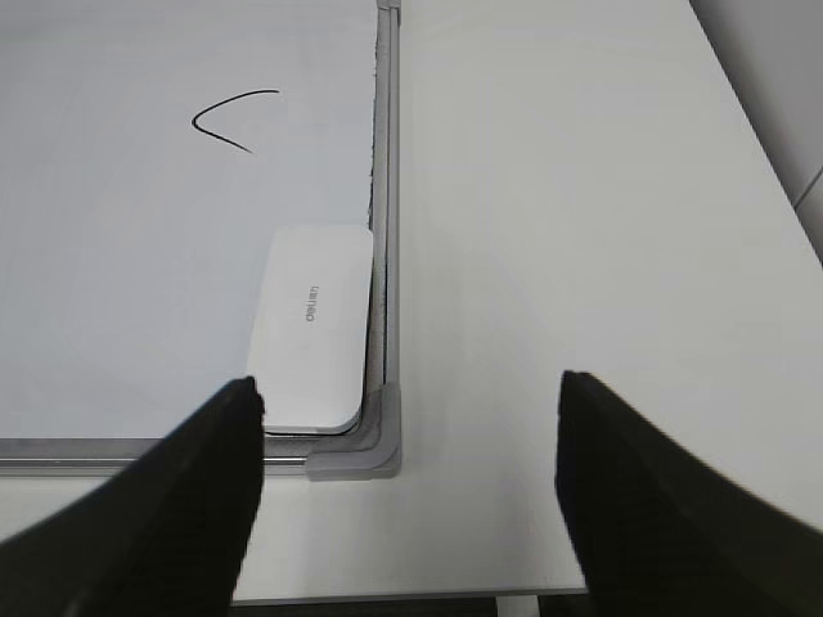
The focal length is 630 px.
### What's the left-right separation from the fingertips to the eraser? (in cm) No need to be exact. Positive means right.
-5

### What advance is still needed to bring the fingertips level with the eraser? (in cm) No need to be exact.
21

